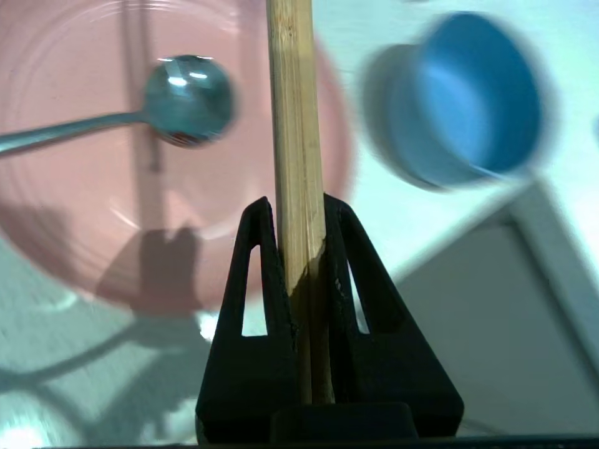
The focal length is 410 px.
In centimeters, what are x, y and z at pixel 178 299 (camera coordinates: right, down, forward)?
(-6.3, 3.8, 20.3)

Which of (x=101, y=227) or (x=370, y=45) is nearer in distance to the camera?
(x=101, y=227)

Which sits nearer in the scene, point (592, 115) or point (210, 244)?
point (210, 244)

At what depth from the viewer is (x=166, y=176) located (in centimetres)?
22.8

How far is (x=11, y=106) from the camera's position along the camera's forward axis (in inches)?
7.78

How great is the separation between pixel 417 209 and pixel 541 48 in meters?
0.261

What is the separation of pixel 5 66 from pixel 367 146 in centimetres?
22.6

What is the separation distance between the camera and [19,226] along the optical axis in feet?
0.600

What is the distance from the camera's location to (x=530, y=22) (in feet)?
1.427

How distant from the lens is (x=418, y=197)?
0.312m

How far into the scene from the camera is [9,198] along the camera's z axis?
186 millimetres

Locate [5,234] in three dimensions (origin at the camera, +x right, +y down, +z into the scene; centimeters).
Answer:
(-13.4, 0.5, 17.4)

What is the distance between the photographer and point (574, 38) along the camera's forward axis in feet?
1.518

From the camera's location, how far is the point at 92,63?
0.219 metres

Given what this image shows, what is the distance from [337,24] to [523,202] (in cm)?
22.0

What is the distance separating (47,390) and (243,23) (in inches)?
9.40

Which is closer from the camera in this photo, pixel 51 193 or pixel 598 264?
pixel 51 193

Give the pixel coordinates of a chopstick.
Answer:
[298,156]
